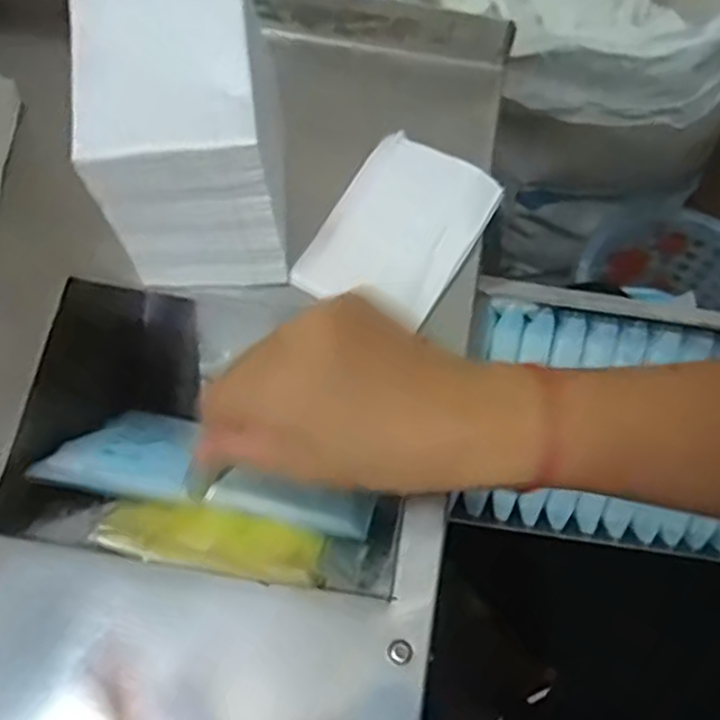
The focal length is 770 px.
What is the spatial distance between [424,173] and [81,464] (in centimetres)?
22.0

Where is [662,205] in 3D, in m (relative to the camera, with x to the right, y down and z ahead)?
(0.372, -0.183, 0.977)

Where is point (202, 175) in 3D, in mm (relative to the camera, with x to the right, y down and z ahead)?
(-60, -69, 304)

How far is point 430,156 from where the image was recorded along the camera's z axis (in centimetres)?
40.1

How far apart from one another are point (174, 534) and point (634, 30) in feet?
2.474

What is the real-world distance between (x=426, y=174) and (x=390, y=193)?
0.86 inches

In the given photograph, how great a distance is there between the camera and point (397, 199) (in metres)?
0.392

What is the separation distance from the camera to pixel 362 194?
0.389 meters

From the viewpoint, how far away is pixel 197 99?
0.309 metres

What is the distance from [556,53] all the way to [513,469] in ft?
1.557

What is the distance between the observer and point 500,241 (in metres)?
1.016

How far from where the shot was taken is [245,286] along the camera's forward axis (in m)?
0.368

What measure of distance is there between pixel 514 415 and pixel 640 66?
44.6cm

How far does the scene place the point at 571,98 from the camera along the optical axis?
685 millimetres

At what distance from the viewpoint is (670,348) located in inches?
16.06

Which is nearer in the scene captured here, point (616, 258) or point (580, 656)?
point (580, 656)

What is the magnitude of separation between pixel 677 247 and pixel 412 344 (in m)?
0.840

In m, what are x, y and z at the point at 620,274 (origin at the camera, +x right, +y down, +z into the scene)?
(0.352, -0.109, 1.058)

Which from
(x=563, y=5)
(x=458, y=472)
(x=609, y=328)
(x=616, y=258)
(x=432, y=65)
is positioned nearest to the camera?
(x=458, y=472)

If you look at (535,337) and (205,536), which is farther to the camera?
(535,337)

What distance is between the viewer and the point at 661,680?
0.624 metres

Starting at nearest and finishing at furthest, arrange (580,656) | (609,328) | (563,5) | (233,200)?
(233,200) → (609,328) → (580,656) → (563,5)

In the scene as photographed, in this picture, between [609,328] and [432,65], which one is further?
[432,65]
